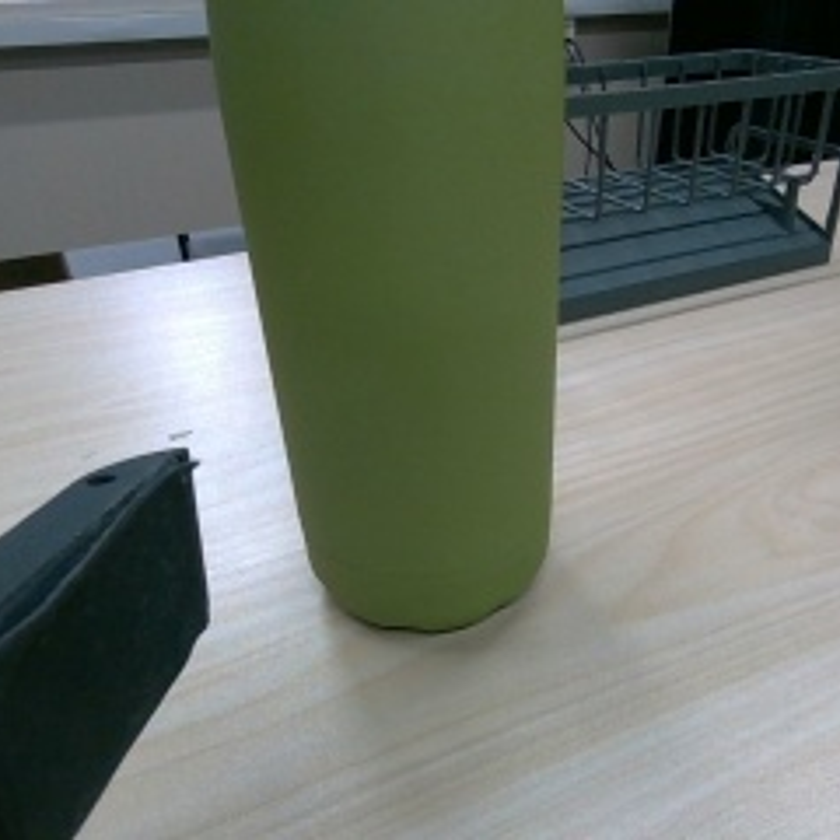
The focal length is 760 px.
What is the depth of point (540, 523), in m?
0.207
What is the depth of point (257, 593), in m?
0.217
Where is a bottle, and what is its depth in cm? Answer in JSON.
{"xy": [400, 299], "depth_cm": 15.3}
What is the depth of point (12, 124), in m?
1.295
